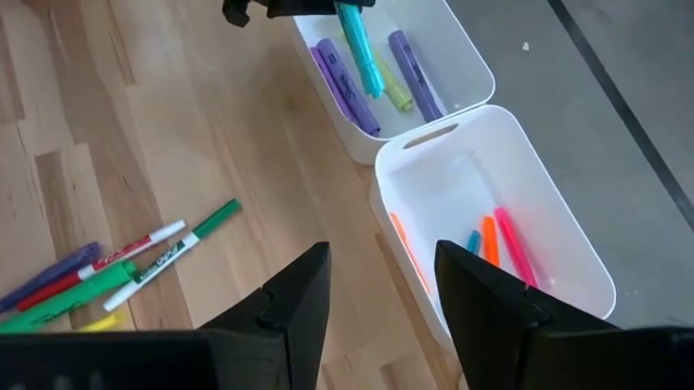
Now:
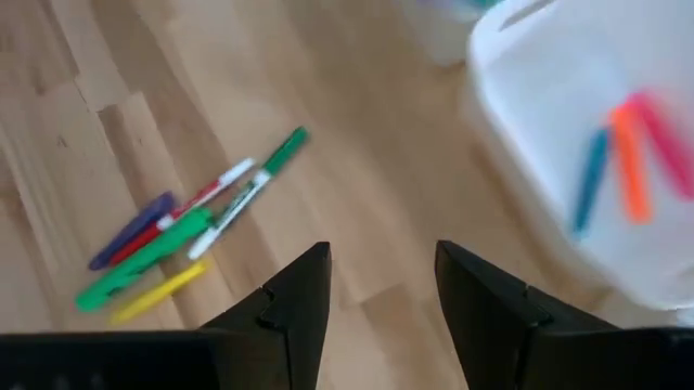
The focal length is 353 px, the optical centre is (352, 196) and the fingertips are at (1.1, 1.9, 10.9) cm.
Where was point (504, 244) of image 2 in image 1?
[397, 321]
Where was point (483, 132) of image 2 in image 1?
[384, 224]
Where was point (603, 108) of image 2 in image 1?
[477, 215]
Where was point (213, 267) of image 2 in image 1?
[127, 319]
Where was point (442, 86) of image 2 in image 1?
[360, 180]
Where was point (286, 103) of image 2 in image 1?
[225, 177]
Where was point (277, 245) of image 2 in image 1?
[194, 304]
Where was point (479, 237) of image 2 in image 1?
[377, 313]
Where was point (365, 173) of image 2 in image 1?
[286, 246]
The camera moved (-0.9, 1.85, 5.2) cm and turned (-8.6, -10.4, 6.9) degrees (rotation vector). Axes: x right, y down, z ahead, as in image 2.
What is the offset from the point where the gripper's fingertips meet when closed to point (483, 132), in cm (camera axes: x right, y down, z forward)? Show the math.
Same point in image 1: (384, 224)
Lens distortion: small
Corrected for the turn = (384, 224) rotated by (8.6, 10.4, -6.9) degrees = (450, 163)
Shift in x = 450 - 483 = -33 px
Pixels from centre = 450 - 352 = 98 px
Depth = (focal length * move right - pixels from centre * move ahead) / shift = (353 * (-0.9) - 98 * 5.2) / (-33) = (-317.7 - 509.6) / (-33) = -827.3 / (-33) = 25.1 cm
Right of the camera = (x - centre x) * depth / focal length = (483 - 352) * 25.1 / 353 = 9.3 cm
Down from the camera = (y - centre y) * depth / focal length = (132 - 196) * 25.1 / 353 = -4.6 cm
Offset = (right, down, depth) - fingertips = (9.3, -4.6, 25.1) - (1.1, 1.9, 10.9) = (8.2, -6.5, 14.2) cm
Between the fingers? no
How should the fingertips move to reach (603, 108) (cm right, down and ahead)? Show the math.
Same point in image 1: (477, 215)
Lens distortion: small
Corrected for the turn = (477, 215) rotated by (8.6, 10.4, -6.9) degrees = (554, 140)
Shift in x = 554 - 603 = -49 px
Pixels from centre = 554 - 352 = 202 px
Depth = (focal length * move right - pixels from centre * move ahead) / shift = (353 * (-0.9) - 202 * 5.2) / (-49) = (-317.7 - 1050.4) / (-49) = -1368.1 / (-49) = 27.9 cm
Right of the camera ~ 20.1 cm
Down from the camera ~ -7.0 cm
Offset = (right, down, depth) - fingertips = (20.1, -7.0, 27.9) - (1.1, 1.9, 10.9) = (19.0, -8.9, 17.0) cm
Between the fingers? no
